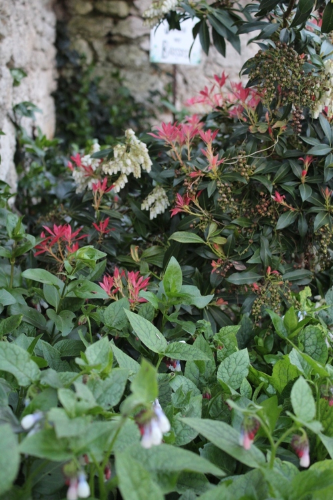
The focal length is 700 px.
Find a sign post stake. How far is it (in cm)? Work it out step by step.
Position in the image: (174, 90)
Opposite edges: (174, 64), (174, 123)
Size in pixels = 123 - 64 = 59 px
True size ≈ 20.8 cm
Depth = focal length · true size / size in pixels = 700 · 20.8 / 59 = 246.8 cm
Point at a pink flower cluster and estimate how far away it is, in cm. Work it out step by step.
Position in the image: (227, 97)
Opposite edges: (188, 99), (259, 100)
Size in pixels = √((259 - 188)² + (100 - 99)²) = 71 px
True size ≈ 15.4 cm
Depth = focal length · true size / size in pixels = 700 · 15.4 / 71 = 151.8 cm
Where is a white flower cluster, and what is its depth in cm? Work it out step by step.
Position in the image: (128, 160)
Opposite edges: (113, 189), (139, 141)
Size in pixels = √((139 - 113)² + (189 - 141)²) = 55 px
True size ≈ 11.1 cm
Depth = focal length · true size / size in pixels = 700 · 11.1 / 55 = 141.3 cm
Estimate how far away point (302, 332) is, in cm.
125.9
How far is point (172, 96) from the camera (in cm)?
266.2
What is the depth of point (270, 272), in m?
1.357
